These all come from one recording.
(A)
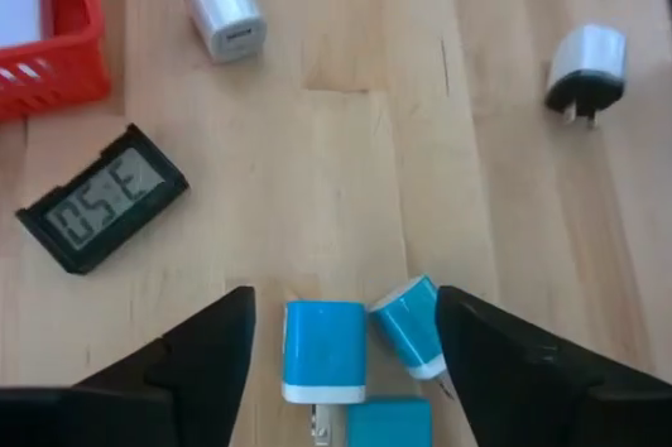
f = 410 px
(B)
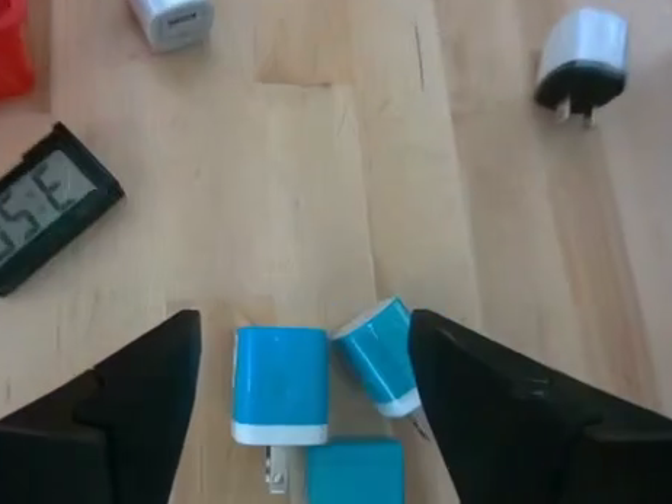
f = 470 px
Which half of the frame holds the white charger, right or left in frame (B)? Left
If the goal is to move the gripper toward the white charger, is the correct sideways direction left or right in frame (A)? Left
